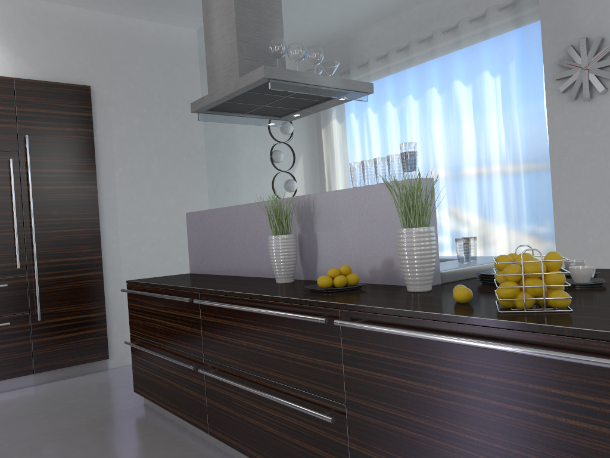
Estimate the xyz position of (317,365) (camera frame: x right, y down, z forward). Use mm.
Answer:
(46, 514, 1993)

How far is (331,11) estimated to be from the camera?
5854 mm

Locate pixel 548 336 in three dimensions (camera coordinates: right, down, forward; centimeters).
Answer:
(59, 26, 127)

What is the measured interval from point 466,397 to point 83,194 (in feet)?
13.0

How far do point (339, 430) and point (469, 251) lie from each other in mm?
1064

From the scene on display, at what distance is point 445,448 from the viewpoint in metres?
1.54

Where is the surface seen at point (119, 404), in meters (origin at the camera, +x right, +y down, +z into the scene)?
(-1.28, 1.21, 3.65)

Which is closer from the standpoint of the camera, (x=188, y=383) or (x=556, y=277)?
(x=556, y=277)

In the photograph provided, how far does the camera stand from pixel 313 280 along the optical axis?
8.96 feet

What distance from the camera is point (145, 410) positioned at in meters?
3.48

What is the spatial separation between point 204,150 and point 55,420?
2861 mm

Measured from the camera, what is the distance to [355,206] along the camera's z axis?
8.09ft

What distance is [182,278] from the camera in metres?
3.48

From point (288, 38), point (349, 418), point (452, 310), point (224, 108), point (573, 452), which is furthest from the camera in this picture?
point (288, 38)

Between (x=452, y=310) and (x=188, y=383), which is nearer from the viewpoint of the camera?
(x=452, y=310)

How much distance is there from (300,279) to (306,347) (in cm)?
81

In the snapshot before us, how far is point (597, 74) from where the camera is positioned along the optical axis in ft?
13.9

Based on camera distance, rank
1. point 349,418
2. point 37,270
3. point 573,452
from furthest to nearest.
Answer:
point 37,270 → point 349,418 → point 573,452

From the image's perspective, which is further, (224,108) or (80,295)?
(80,295)

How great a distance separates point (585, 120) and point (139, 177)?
394cm

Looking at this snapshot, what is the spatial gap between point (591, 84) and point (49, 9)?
4584mm

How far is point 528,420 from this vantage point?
133cm

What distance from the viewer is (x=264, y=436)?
2.31 meters
